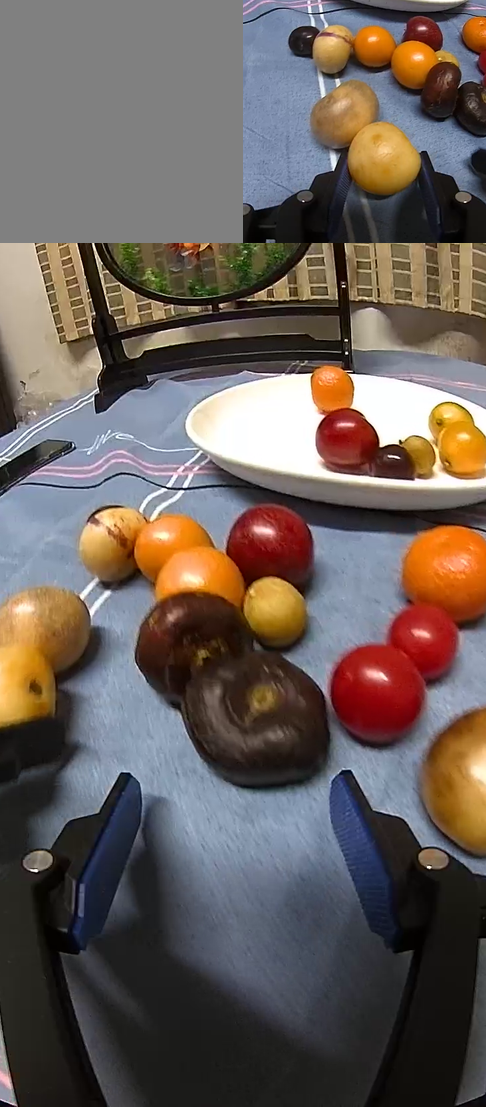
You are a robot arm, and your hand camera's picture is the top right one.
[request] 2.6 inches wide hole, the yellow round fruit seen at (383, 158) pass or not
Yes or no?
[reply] Yes.
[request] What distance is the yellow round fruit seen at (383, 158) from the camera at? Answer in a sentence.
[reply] The range from the camera to the yellow round fruit seen at (383, 158) is 9.7 centimeters.
